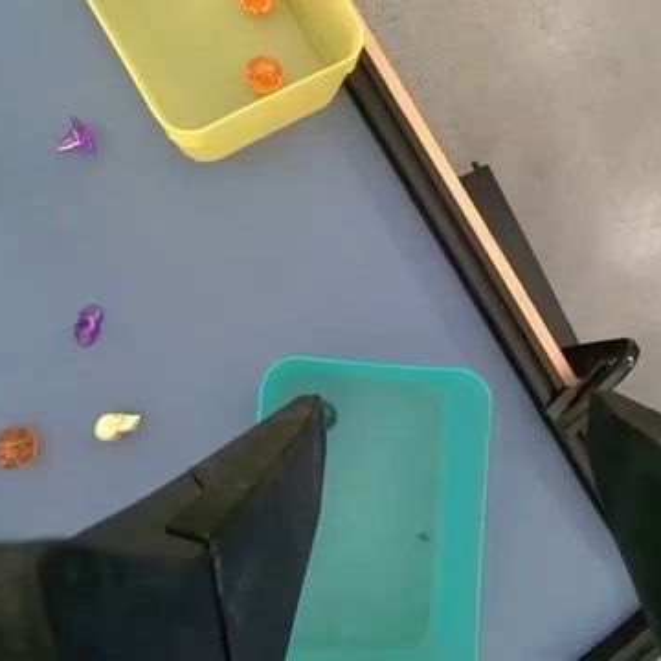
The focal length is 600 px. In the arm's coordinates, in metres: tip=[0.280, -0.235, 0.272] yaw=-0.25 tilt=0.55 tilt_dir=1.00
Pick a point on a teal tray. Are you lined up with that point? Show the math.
Teal tray: pixel (393, 571)
Going straight down, the gripper lands at: (331, 426)
Gap right in the picture ≈ 0.042 m
Gap up in the picture ≈ -0.091 m
Picture right, in the arm's axes = (cos(yaw), sin(yaw)) = (cos(-0.25), sin(-0.25)) = (0.969, -0.247)
Picture up, in the arm's axes = (-sin(yaw), cos(yaw)) = (0.247, 0.969)
Move = gap right × picture right + gap up × picture up = 0.042 × (0.969, -0.247) + (-0.091) × (0.247, 0.969) = (0.018, -0.099) m
Target = tip + move = (0.280, -0.235) + (0.018, -0.099) = (0.298, -0.334) m
Length of the move = √(0.018² + (-0.099)²) = 0.101 m
Lined up (within 0.02 m)? 0.101 ≥ 0.02, so no
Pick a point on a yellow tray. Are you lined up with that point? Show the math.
Yellow tray: pixel (186, 43)
Going straight down, the gripper lands at: (331, 426)
Gap right in the picture ≈ -0.098 m
Gap up in the picture ≈ 0.244 m
Picture right, in the arm's axes = (cos(yaw), sin(yaw)) = (cos(-0.25), sin(-0.25)) = (0.969, -0.247)
Picture up, in the arm's axes = (-sin(yaw), cos(yaw)) = (0.247, 0.969)
Move = gap right × picture right + gap up × picture up = -0.098 × (0.969, -0.247) + 0.244 × (0.247, 0.969) = (-0.035, 0.261) m
Target = tip + move = (0.280, -0.235) + (-0.035, 0.261) = (0.245, 0.026) m
Length of the move = √((-0.035)² + 0.261²) = 0.263 m
Lined up (within 0.02 m)? 0.263 ≥ 0.02, so no
